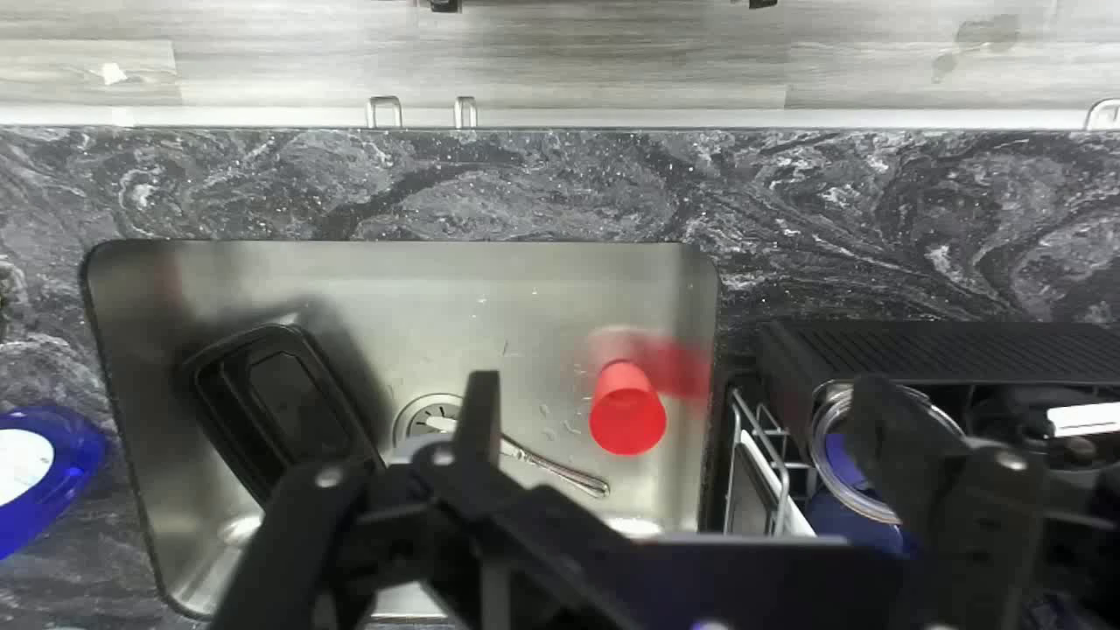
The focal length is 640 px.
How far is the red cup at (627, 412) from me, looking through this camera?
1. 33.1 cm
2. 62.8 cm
2. 62.8 cm
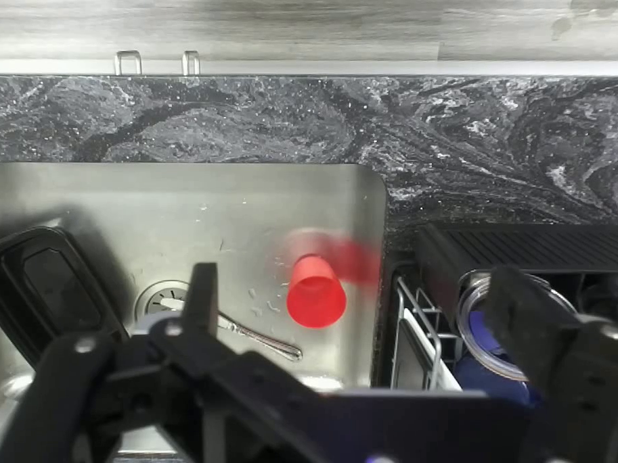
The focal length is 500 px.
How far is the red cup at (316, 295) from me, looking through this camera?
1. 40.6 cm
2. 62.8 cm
2. 62.8 cm
